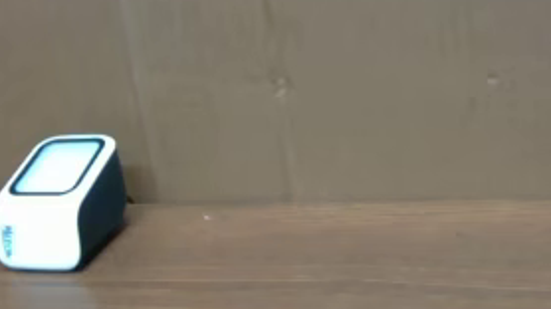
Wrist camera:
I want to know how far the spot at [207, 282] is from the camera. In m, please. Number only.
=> 0.518
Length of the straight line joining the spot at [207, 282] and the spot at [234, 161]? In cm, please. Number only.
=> 17.3
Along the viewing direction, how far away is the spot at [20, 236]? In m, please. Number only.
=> 0.562
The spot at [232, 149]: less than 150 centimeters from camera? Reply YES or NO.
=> YES
